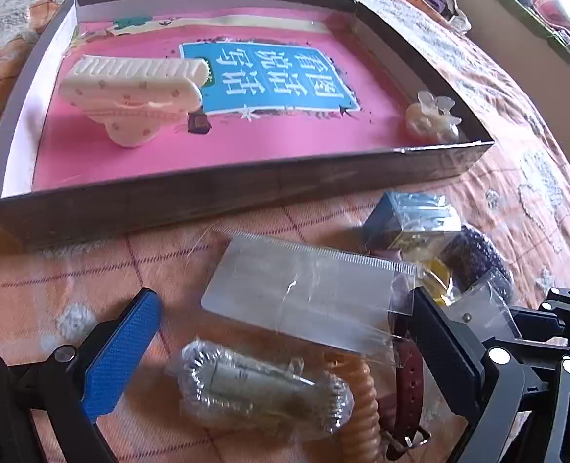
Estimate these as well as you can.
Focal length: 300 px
Query: Range to the surface at (x=41, y=202)? Answer in mm.
Result: 80
Query: Which object lies further away from the lens, the surface at (x=212, y=57) or the surface at (x=124, y=167)?
Result: surface at (x=212, y=57)
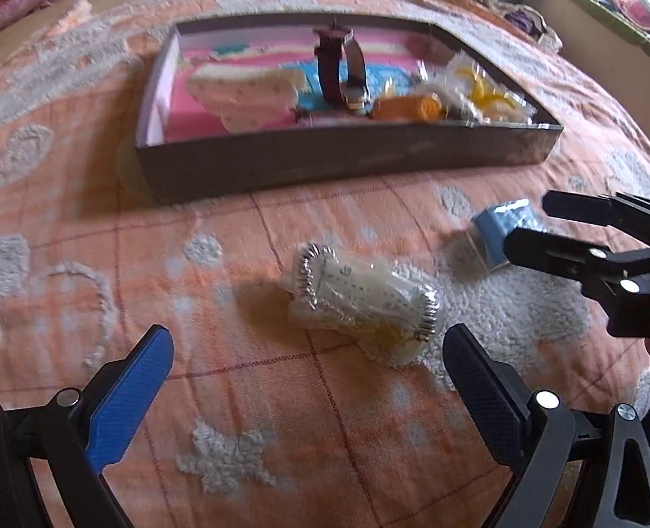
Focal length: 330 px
Query: Range to the surface at (x=125, y=157)? Answer in mm.
Result: 179
Query: Which object lies further away from the lens, the surface at (x=158, y=304) or the surface at (x=491, y=114)?
Result: surface at (x=491, y=114)
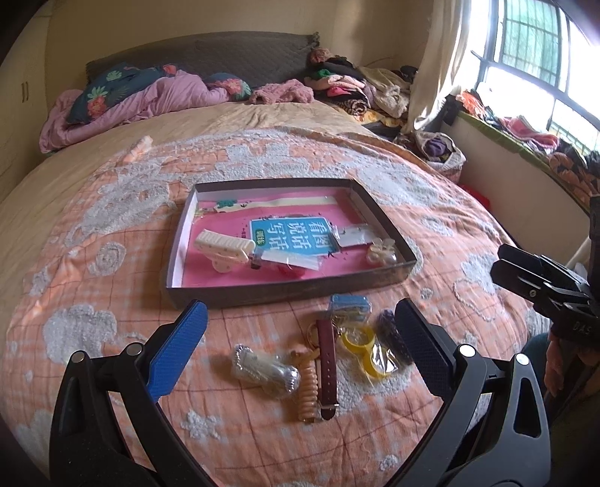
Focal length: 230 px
Query: Range to the surface at (x=470, y=281)? Answer in mm.
Result: 300
Query: Which object lies further away from the lens, the surface at (x=272, y=57) or the surface at (x=146, y=213)?
Result: surface at (x=272, y=57)
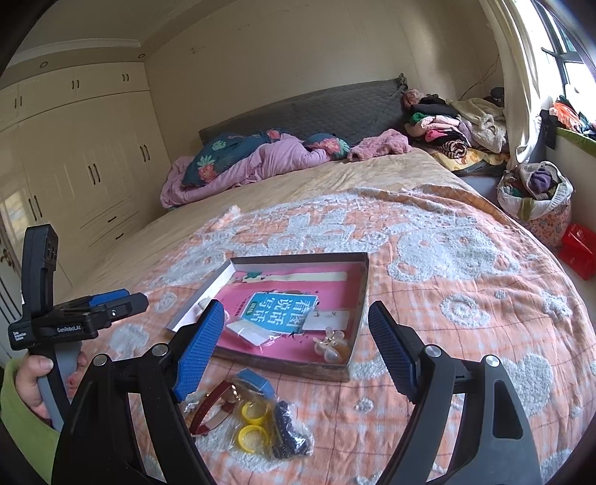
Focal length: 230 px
Query: Range to the surface at (x=283, y=347)? Answer in mm.
Result: 296
Query: Which object lies further away from the lens, the surface at (x=468, y=106) or the surface at (x=411, y=388)?
Result: surface at (x=468, y=106)
